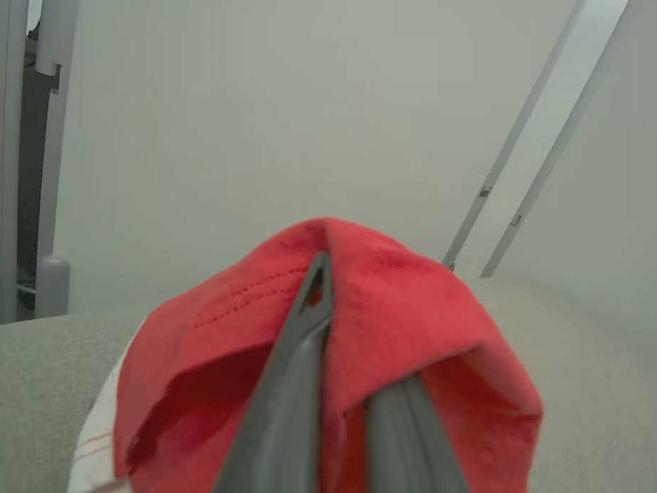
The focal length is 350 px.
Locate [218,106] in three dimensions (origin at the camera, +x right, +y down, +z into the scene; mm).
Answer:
(-162, -207, 518)

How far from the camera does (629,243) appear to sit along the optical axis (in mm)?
815

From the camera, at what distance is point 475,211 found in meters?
1.124

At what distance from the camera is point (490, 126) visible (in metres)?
0.947

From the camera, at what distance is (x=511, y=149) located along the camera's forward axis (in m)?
1.064

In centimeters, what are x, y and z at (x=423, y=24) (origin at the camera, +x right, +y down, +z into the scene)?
(18.1, -42.7, 65.3)

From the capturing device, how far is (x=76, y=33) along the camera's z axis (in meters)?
0.390

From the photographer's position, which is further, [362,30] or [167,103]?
[362,30]

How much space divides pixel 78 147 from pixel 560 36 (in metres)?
1.197

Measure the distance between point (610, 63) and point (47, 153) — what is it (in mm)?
1226

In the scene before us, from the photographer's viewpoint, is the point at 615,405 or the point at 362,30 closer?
the point at 615,405

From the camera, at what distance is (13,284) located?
0.475 m

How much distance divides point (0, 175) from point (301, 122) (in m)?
0.413

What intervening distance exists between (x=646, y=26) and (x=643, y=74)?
11.8cm

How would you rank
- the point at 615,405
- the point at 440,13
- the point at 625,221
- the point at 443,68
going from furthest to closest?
the point at 625,221 > the point at 443,68 > the point at 440,13 > the point at 615,405

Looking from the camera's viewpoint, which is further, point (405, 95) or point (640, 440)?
point (405, 95)

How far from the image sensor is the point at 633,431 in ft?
1.247

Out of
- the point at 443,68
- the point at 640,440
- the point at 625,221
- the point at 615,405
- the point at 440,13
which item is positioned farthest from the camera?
the point at 625,221

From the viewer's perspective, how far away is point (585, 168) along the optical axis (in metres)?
0.909

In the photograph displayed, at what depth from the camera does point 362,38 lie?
59.6 cm

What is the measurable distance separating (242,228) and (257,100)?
0.225 metres

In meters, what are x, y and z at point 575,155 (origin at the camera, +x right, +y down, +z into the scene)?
(0.695, -0.257, 0.936)

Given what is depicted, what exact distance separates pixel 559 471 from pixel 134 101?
0.618 metres
